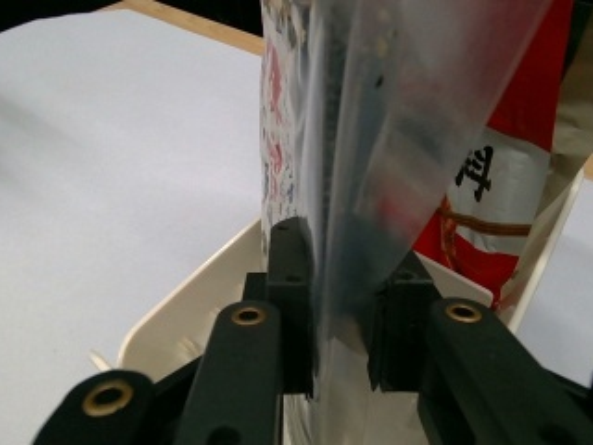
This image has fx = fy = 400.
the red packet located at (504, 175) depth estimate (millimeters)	154
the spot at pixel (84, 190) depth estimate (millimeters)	338
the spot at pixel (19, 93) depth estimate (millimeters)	443
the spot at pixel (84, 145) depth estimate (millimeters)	378
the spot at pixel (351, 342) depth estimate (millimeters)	83
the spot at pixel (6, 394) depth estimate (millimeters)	225
